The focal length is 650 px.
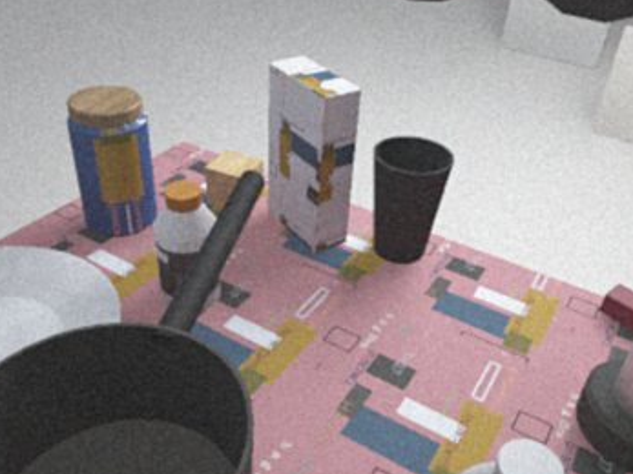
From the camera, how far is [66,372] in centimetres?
42.9

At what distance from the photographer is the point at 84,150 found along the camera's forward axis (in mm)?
601

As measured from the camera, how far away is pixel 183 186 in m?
0.536

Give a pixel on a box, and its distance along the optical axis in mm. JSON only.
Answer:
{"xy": [311, 150], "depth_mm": 602}

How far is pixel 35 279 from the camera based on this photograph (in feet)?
1.916

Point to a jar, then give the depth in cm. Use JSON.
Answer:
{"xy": [112, 159], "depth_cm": 60.4}

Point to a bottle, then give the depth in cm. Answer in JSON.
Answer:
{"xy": [181, 236], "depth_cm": 53.0}

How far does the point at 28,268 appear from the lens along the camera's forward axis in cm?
59.0

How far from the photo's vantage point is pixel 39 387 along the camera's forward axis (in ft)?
1.379
